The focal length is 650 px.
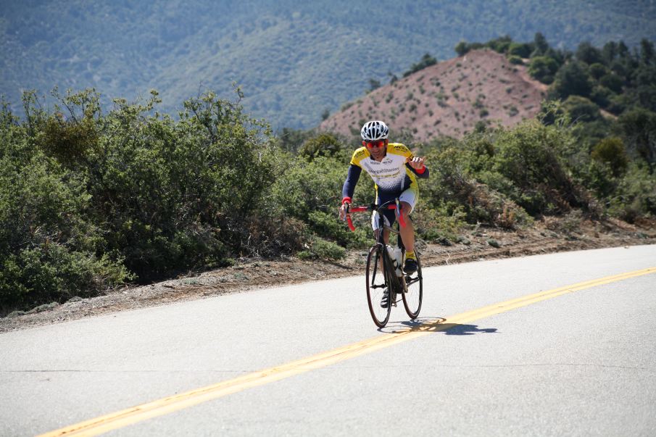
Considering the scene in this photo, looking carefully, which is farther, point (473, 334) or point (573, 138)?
point (573, 138)

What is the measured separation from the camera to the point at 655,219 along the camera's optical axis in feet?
91.9

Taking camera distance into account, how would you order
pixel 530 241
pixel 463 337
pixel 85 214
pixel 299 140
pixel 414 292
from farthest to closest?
pixel 299 140
pixel 530 241
pixel 85 214
pixel 414 292
pixel 463 337

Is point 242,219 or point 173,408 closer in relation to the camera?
point 173,408

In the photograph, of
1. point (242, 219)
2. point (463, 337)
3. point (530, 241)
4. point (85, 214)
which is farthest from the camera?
point (530, 241)

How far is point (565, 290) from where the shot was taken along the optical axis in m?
9.88

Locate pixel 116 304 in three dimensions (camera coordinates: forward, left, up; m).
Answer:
(9.17, 2.99, -1.21)

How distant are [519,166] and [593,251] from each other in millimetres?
7370

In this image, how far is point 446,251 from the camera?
53.9ft

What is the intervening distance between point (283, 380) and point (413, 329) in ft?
7.97

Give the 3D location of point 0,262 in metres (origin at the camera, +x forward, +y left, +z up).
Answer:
(9.37, 4.72, -0.64)

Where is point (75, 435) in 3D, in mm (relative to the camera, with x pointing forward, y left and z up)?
(4035, 1570, -1345)

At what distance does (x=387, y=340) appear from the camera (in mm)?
6551

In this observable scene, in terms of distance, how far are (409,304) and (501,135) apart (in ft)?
63.7

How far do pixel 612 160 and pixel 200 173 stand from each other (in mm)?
32559

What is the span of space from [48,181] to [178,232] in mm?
2437

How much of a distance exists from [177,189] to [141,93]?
270cm

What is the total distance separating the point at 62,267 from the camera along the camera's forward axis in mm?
9844

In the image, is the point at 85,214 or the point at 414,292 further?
the point at 85,214

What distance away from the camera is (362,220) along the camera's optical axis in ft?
55.1

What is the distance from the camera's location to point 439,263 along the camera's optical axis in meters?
14.9

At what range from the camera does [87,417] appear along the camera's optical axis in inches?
171

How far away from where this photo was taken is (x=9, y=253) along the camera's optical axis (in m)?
9.65
